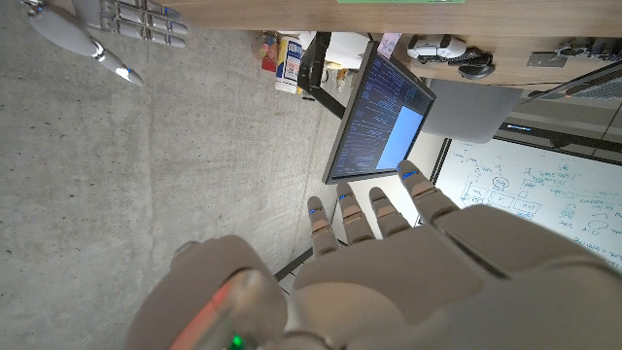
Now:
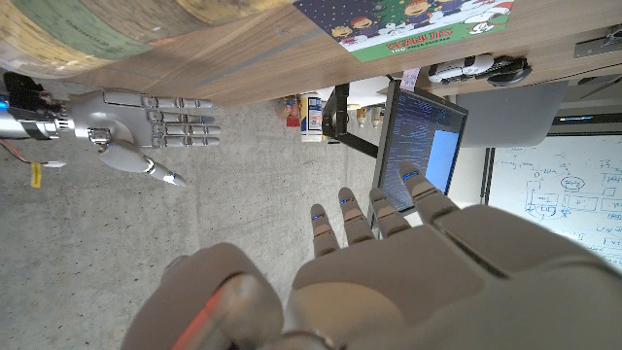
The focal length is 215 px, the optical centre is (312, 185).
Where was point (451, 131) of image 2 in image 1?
[416, 112]
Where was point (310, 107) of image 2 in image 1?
[289, 53]
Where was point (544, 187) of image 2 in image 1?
[480, 182]
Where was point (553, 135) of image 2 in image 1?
[497, 138]
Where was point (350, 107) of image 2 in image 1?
[331, 65]
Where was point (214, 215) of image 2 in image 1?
[169, 145]
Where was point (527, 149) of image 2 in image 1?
[476, 146]
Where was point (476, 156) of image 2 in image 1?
[434, 142]
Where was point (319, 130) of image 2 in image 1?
[294, 81]
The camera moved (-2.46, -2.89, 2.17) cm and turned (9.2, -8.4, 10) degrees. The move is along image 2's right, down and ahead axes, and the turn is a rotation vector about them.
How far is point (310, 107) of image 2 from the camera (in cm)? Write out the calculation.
Same point in image 1: (289, 53)
Lens distortion: small, but non-square pixels can throw off triangulation
Depth ≈ 102.9 cm
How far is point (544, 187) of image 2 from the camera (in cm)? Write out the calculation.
Same point in image 1: (480, 182)
Lens distortion: small
Without the rotation = (480, 182) rotated by (-9.2, 8.4, -10) degrees = (537, 182)
Parallax in x = 537 - 544 = -7 px, too small to triangulate
Depth ≈ 138.4 cm
